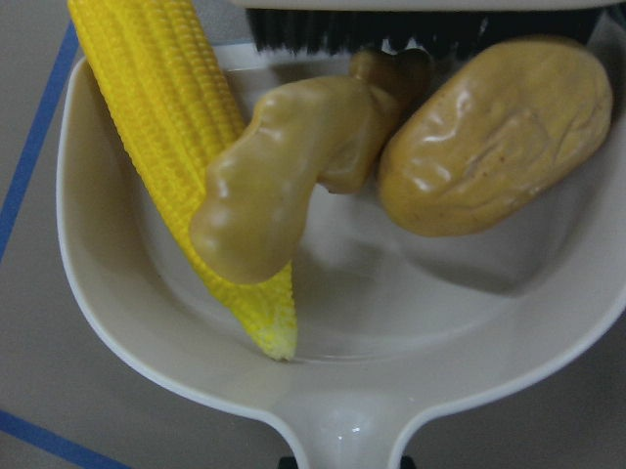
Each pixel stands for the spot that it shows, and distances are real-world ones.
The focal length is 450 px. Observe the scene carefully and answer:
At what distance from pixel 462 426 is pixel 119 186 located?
19.8 cm

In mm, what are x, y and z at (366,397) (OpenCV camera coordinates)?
(20, 60, 171)

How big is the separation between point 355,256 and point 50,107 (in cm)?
18.6

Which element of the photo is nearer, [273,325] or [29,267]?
[273,325]

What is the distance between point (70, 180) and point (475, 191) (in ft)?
0.537

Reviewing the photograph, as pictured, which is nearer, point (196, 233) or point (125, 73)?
point (196, 233)

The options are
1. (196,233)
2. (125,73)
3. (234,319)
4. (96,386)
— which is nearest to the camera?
(196,233)

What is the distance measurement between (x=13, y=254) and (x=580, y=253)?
277 millimetres

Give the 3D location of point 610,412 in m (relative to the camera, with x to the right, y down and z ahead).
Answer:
(0.136, 0.081, 0.208)

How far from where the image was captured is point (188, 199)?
18.6 centimetres

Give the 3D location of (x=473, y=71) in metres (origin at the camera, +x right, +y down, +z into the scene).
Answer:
(0.056, -0.058, 0.159)

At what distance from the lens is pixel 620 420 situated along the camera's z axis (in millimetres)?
207

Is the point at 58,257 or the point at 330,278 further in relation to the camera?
the point at 58,257

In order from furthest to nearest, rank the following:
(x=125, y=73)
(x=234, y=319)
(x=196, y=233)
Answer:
(x=234, y=319) → (x=125, y=73) → (x=196, y=233)

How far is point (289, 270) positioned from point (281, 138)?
57 millimetres

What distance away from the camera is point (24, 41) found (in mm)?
253

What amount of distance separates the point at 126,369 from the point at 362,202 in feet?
0.483

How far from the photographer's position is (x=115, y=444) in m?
0.230

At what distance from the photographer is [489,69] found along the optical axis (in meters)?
0.158

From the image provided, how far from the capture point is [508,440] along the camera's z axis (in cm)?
21.0

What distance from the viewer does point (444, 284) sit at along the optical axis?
0.207 meters

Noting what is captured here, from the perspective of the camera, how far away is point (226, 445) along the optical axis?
22.4cm

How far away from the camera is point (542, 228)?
20.2cm
